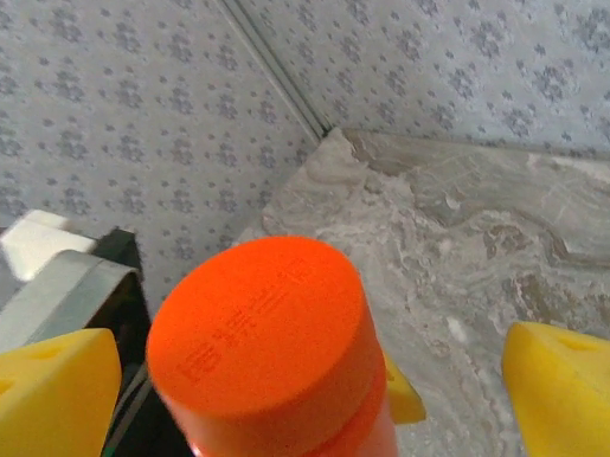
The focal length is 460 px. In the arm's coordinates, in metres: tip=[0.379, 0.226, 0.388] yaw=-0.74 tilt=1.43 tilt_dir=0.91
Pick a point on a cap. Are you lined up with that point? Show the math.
Cap: pixel (262, 334)
Where the gripper would land, going straight down: (311, 348)
Offset right in the picture ≈ -0.009 m
Offset up in the picture ≈ 0.003 m
Picture right, in the arm's axes = (cos(yaw), sin(yaw)) = (cos(-0.74), sin(-0.74)) = (0.738, -0.674)
Picture up, in the arm's axes = (-sin(yaw), cos(yaw)) = (0.674, 0.738)
Move = offset right * picture right + offset up * picture up = -0.009 * (0.738, -0.674) + 0.003 * (0.674, 0.738) = (-0.005, 0.008) m
Goal = tip + move = (0.379, 0.226) + (-0.005, 0.008) = (0.374, 0.234) m
Length of the move = sqrt((-0.005)^2 + 0.008^2) = 0.009 m
Lined up (within 0.02 m)? 0.009 < 0.02, so yes
